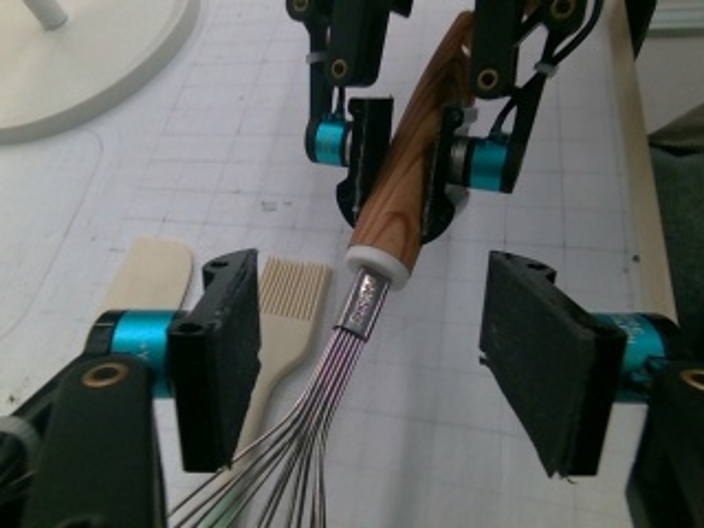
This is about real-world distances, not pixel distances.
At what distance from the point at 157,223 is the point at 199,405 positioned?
18.4 centimetres

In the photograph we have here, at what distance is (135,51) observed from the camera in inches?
11.69

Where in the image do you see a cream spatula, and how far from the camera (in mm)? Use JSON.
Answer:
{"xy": [152, 273], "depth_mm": 227}

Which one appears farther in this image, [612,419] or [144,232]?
[144,232]

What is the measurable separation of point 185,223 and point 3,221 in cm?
11.6

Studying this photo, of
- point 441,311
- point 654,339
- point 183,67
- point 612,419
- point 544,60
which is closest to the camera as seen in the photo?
point 654,339

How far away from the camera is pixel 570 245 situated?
0.673 feet

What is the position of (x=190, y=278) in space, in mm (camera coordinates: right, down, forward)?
(-77, 7, 223)

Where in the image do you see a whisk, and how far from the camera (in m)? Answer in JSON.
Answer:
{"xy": [377, 236], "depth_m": 0.138}

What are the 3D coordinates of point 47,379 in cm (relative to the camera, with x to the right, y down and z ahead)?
(-13.9, 5.3, 20.9)

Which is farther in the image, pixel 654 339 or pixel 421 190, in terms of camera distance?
pixel 421 190

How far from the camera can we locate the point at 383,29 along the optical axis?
14.6 centimetres

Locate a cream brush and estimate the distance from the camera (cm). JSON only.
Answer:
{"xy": [284, 320], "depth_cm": 19.8}

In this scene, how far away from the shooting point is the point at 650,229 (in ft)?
0.671

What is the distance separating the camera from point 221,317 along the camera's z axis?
8.2cm

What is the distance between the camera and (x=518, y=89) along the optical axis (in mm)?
131

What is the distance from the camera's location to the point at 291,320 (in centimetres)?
19.8

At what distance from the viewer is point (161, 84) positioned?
0.967 ft

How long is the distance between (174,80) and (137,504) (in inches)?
11.68

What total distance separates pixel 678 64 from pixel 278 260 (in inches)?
43.84
